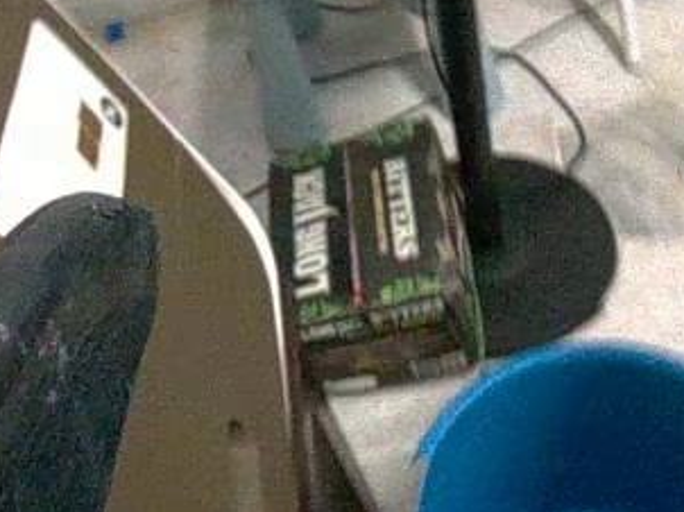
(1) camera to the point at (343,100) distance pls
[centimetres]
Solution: Roughly 125.5 centimetres
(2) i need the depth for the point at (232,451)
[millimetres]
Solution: Roughly 319 millimetres
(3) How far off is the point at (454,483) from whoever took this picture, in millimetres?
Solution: Roughly 702 millimetres
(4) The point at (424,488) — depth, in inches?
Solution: Roughly 25.4 inches
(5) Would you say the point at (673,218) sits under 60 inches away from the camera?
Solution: Yes
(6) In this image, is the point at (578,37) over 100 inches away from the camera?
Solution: No
